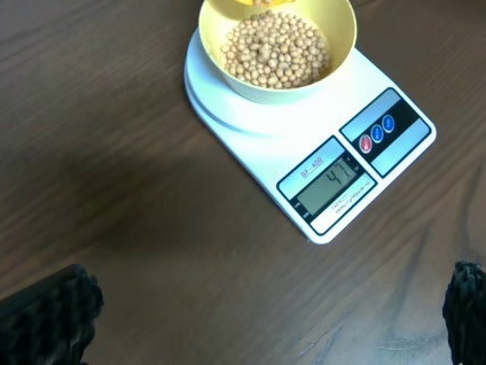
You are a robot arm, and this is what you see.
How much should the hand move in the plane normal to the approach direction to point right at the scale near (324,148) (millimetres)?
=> right: 41 millimetres, down: 57 millimetres
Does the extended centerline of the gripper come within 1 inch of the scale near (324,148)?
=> no
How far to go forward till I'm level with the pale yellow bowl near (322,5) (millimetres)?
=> 262 millimetres
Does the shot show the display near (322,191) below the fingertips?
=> no
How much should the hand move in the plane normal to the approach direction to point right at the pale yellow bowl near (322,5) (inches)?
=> right: 1.5 inches, up: 2.0 inches
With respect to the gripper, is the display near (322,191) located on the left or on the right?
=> right
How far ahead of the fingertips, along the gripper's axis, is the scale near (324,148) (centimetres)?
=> 21.2 centimetres
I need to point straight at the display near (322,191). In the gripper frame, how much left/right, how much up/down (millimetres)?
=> right: 38 millimetres, down: 83 millimetres
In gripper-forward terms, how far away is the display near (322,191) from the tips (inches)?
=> 7.4 inches
